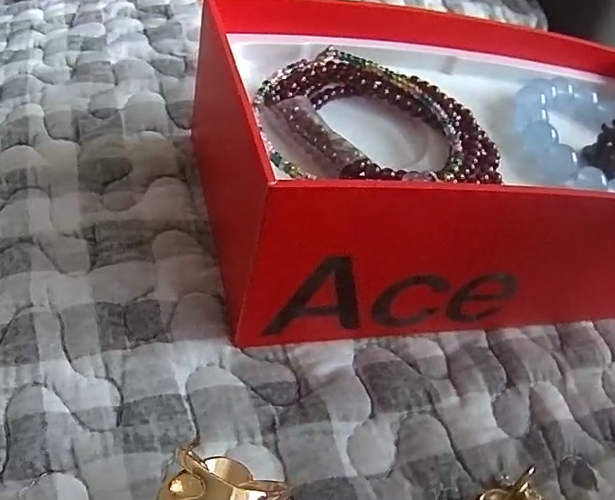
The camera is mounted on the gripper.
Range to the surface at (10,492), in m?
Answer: Close to 0.123 metres.
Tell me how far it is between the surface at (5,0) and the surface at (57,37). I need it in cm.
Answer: It's about 10.4 centimetres.
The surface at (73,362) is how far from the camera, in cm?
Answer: Maybe 15.1 centimetres.
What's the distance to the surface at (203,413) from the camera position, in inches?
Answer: Approximately 5.9 inches.
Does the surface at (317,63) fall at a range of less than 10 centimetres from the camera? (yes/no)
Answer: No
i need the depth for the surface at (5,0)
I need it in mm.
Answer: 325 millimetres, roughly.
